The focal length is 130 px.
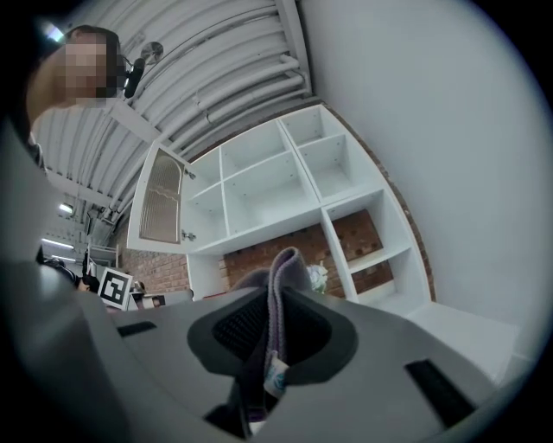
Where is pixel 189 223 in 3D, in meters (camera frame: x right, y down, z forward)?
(-0.512, 0.010, 0.666)

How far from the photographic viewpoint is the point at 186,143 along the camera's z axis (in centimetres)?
117.6

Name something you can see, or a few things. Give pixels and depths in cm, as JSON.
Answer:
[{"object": "grey-purple cloth", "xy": [281, 275], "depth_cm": 10.8}]

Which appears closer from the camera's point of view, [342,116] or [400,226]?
[400,226]

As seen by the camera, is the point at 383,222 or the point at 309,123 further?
the point at 309,123

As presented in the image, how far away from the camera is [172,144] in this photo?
3.555 ft

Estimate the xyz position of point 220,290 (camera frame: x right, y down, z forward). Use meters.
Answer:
(-0.362, 0.427, 0.722)

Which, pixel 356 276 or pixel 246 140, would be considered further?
pixel 246 140

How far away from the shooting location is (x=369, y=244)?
65.6cm

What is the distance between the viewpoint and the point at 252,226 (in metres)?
0.807

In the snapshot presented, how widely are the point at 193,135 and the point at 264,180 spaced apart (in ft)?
3.738

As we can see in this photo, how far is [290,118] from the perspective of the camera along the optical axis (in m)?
0.696

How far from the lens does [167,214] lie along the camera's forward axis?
21.33 inches

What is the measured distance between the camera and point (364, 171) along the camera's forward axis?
0.531 meters

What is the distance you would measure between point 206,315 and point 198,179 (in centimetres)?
103.8

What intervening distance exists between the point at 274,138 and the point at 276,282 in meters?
0.944

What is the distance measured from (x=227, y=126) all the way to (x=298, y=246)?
56.92 inches

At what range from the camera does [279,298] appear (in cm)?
9.7
